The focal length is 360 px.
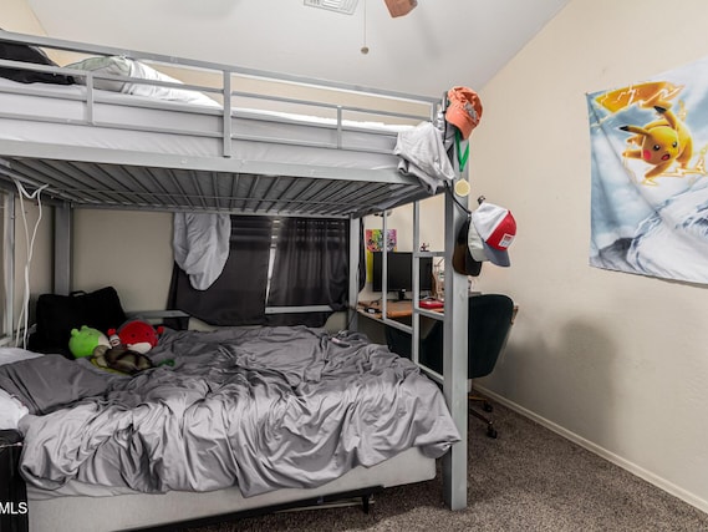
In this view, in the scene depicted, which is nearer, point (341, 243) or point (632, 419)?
point (632, 419)

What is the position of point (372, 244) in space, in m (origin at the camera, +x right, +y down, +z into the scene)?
(0.16, -0.19, 3.28)

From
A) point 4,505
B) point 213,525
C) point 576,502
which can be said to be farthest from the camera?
point 576,502

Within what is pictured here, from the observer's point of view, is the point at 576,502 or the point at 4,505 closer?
the point at 4,505

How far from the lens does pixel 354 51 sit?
263 cm

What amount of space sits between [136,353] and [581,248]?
275 centimetres

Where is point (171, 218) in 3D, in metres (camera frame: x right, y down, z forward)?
(-1.45, -0.37, 2.76)

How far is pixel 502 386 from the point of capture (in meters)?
2.97

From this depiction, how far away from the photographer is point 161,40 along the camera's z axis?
7.57 ft

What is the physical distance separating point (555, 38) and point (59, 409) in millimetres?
3501

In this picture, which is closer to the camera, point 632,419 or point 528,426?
point 632,419

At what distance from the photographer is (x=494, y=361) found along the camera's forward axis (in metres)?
2.44

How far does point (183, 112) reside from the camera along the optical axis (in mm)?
1279

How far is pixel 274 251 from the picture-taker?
2.98 metres

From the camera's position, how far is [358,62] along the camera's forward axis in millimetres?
2734

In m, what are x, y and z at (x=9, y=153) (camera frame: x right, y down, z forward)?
(-1.08, -0.35, 1.07)

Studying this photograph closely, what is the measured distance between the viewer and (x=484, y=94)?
317cm

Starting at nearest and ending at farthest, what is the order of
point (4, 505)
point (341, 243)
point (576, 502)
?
point (4, 505), point (576, 502), point (341, 243)

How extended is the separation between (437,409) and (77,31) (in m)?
3.02

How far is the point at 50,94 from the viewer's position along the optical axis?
44.7 inches

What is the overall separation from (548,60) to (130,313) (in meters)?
3.55

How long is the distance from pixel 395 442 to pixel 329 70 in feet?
8.53

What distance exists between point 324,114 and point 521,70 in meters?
1.56
